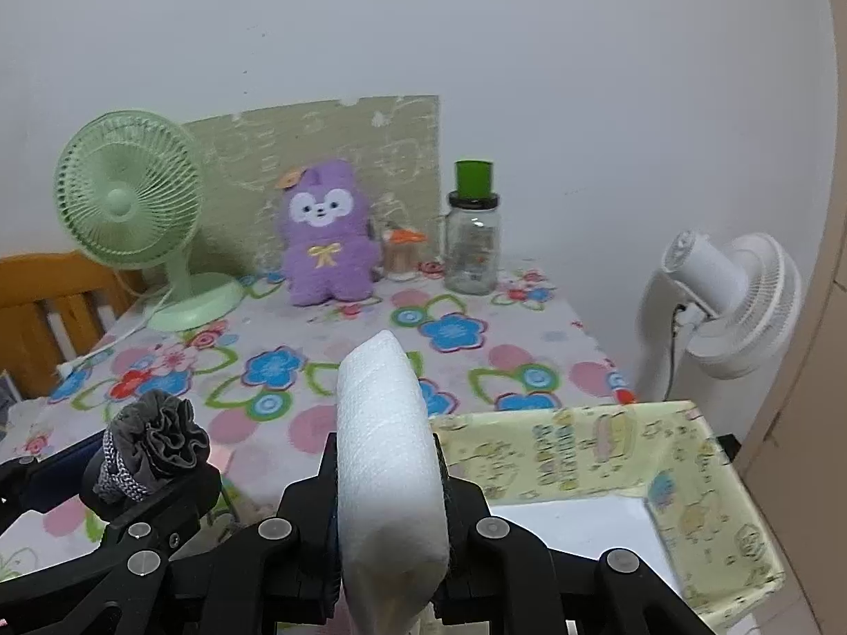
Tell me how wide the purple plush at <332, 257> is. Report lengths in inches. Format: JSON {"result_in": 4.9}
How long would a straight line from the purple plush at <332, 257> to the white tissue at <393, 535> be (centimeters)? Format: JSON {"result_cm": 53.8}
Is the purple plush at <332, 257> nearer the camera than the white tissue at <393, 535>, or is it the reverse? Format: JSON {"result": "white tissue"}
